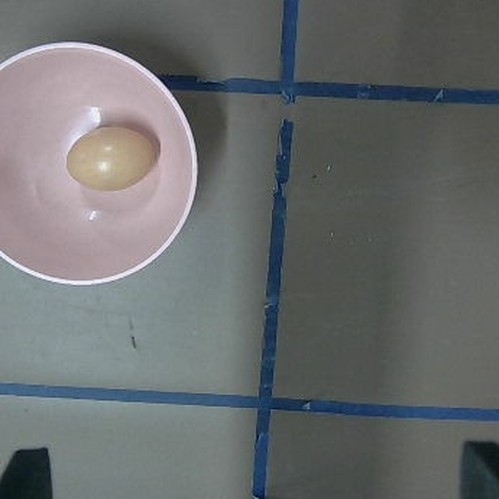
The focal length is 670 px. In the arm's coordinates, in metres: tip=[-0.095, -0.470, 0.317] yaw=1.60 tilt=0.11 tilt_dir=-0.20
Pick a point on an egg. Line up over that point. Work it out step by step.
Egg: pixel (110, 156)
Where the gripper would land: (228, 205)
Error right in the picture ≈ -0.078 m
Error up in the picture ≈ 0.040 m
Picture right, in the arm's axes = (cos(yaw), sin(yaw)) = (cos(1.60), sin(1.60)) = (-0.029, 1.000)
Picture up, in the arm's axes = (-sin(yaw), cos(yaw)) = (-1.000, -0.029)
Move = error right × picture right + error up × picture up = -0.078 × (-0.029, 1.000) + 0.040 × (-1.000, -0.029) = (-0.038, -0.079) m
Target = tip + move = (-0.095, -0.470) + (-0.038, -0.079) = (-0.133, -0.549) m
Distance to move = √((-0.038)² + (-0.079)²) = 0.088 m
Already lined up (within 0.02 m)? 0.088 ≥ 0.02, so no
